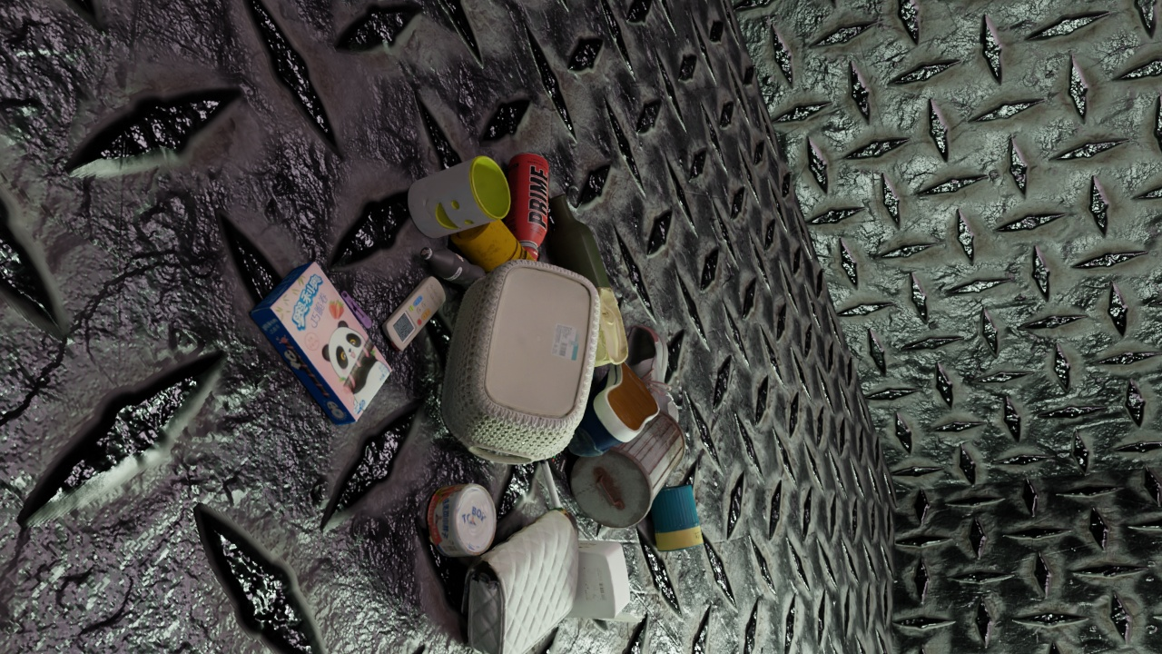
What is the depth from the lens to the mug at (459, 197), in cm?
107.1
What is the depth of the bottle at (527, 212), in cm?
125.7
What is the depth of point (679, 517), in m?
1.450
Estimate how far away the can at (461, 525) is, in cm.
100.1
